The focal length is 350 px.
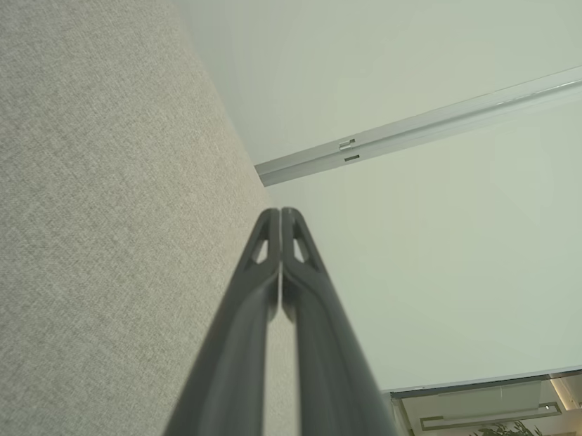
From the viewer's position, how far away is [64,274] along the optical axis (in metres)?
0.158

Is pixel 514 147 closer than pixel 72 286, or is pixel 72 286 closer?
pixel 72 286

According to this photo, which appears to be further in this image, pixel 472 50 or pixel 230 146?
pixel 472 50

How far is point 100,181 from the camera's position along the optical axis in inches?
7.43

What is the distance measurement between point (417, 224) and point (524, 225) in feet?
0.818

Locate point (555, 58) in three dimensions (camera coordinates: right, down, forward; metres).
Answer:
(0.484, -0.292, 0.621)

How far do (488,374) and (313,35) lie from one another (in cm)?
118.5

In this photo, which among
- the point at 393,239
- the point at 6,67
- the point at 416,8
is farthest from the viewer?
the point at 393,239

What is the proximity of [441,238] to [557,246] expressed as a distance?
11.12 inches

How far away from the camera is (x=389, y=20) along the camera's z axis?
60.2 cm

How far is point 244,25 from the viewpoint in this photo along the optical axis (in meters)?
0.625

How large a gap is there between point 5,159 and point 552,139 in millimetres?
899

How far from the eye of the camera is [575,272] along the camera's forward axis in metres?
0.918

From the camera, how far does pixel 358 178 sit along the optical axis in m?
0.822

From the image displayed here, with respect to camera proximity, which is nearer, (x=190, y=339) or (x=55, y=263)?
(x=55, y=263)

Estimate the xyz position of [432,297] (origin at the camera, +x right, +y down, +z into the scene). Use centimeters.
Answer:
(40.7, 22.8, 101.9)

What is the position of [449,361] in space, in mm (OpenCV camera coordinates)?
(523, 473, 1173)

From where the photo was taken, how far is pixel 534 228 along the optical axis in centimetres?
85.5

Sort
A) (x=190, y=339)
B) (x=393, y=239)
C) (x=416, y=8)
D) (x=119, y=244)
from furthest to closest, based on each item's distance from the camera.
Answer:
(x=393, y=239), (x=416, y=8), (x=190, y=339), (x=119, y=244)

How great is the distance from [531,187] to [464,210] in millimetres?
148

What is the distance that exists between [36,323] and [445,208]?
2.815 feet

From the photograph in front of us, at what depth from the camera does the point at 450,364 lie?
118.1cm

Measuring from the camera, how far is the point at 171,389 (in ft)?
0.697
